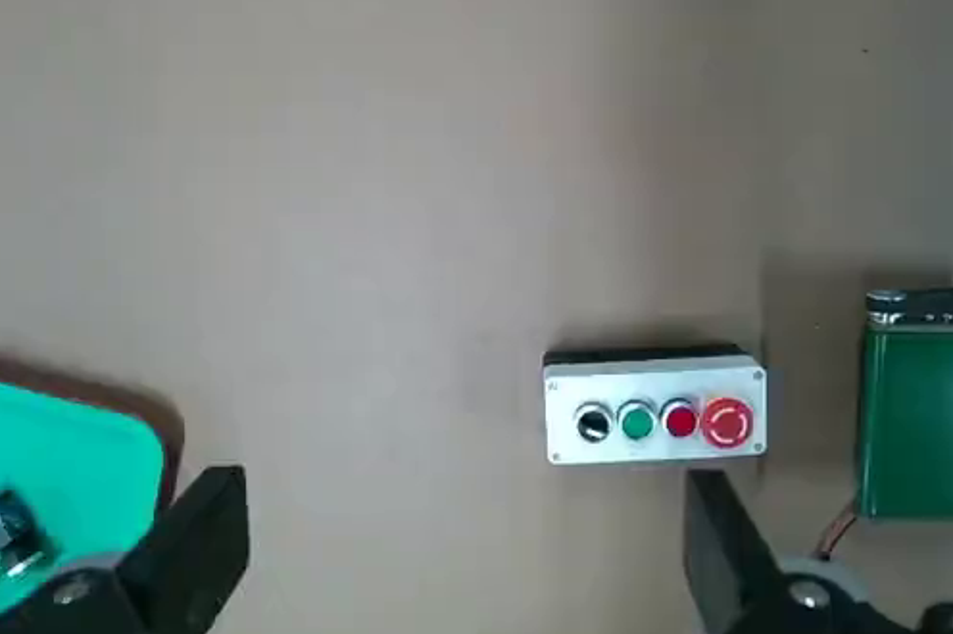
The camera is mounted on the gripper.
[request] How far left or right of the fingertips is the control box at (692, 402)? Roughly is fine.
[reply] 14 centimeters right, approximately.
[request] Moving forward 90 centimeters along where it's aimed, does the hand stay short of the control box at (692, 402)?
[reply] No.
